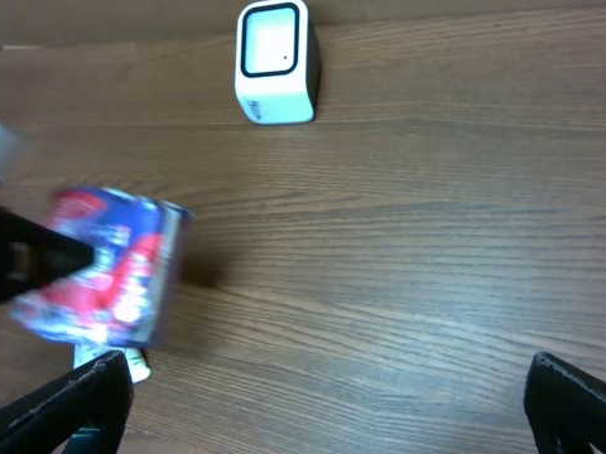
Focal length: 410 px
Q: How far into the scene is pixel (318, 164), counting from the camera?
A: 48.2cm
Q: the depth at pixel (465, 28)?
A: 48.6cm
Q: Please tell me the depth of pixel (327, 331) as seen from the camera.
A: 40.7cm
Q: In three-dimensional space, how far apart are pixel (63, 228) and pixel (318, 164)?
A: 26.5cm
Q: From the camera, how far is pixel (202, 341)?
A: 44.8cm
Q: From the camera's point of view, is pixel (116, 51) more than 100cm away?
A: nope
